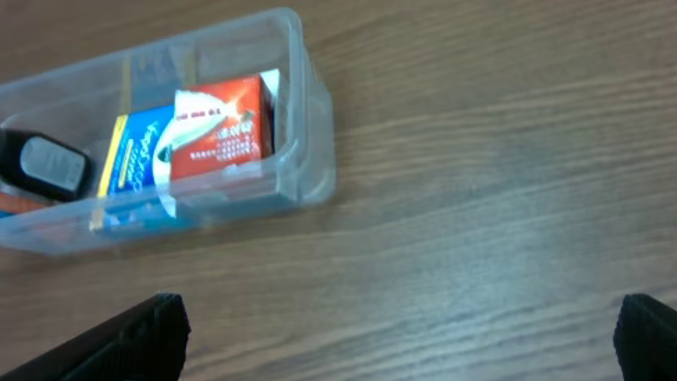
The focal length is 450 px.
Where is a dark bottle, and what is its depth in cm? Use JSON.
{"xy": [35, 163], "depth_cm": 38.6}
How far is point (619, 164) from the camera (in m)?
0.33
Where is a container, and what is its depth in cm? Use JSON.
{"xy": [67, 102], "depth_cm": 40.0}
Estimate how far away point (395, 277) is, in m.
0.33
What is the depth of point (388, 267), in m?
0.34
